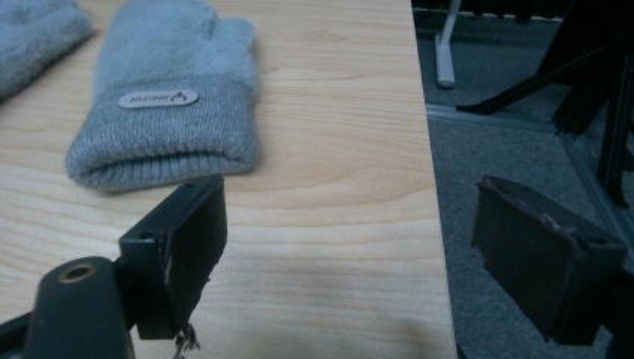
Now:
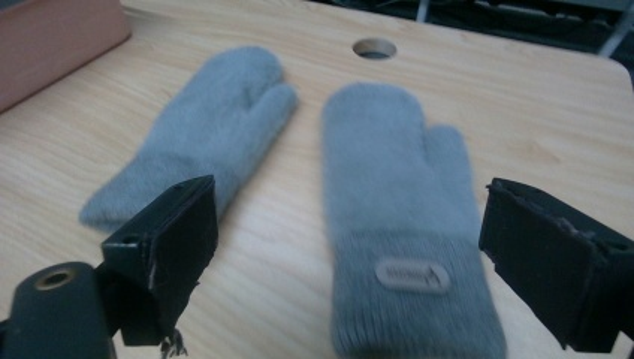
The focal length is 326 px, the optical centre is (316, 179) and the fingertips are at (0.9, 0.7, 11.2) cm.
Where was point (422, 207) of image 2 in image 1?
[185, 57]
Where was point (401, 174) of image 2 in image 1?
[168, 38]
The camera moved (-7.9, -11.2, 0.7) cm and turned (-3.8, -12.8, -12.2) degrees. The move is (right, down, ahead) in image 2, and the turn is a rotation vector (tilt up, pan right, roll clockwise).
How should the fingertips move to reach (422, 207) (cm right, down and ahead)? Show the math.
In image 1: (185, 57)
Lens distortion: small
With the camera's turn undone = (185, 57) rotated by (3.8, 12.8, 12.2) degrees = (290, 22)
Shift in y = 22 - 207 = -185 px
Pixels from centre = 22 - 179 = -157 px
Depth = (focal length * move down - pixels from centre * move ahead) / shift = (326 * (-11.2) - (-157) * 0.7) / (-185) = (-3651.2 - (-109.9)) / (-185) = -3541.3 / (-185) = 19.1 cm
Right of the camera = (x - centre x) * depth / focal length = (422 - 316) * 19.1 / 326 = 6.2 cm
Down from the camera = (y - centre y) * depth / focal length = (207 - 179) * 19.1 / 326 = 1.6 cm
Offset = (right, down, depth) - fingertips = (6.2, 1.6, 19.1) - (0.9, 0.7, 11.2) = (5.3, 0.9, 7.9) cm
Would the fingertips close on that exact spot? no
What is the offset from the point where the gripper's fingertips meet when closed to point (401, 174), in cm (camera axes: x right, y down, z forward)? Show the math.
In image 1: (168, 38)
Lens distortion: small
With the camera's turn undone = (168, 38) rotated by (3.8, 12.8, 12.2) degrees = (279, 1)
Shift in y = 1 - 174 = -173 px
Pixels from centre = 1 - 179 = -178 px
Depth = (focal length * move down - pixels from centre * move ahead) / shift = (326 * (-11.2) - (-178) * 0.7) / (-173) = (-3651.2 - (-124.6)) / (-173) = -3526.6 / (-173) = 20.4 cm
Right of the camera = (x - centre x) * depth / focal length = (401 - 316) * 20.4 / 326 = 5.3 cm
Down from the camera = (y - centre y) * depth / focal length = (174 - 179) * 20.4 / 326 = -0.3 cm
Offset = (right, down, depth) - fingertips = (5.3, -0.3, 20.4) - (0.9, 0.7, 11.2) = (4.4, -1.0, 9.2) cm
Would the fingertips close on that exact spot? no
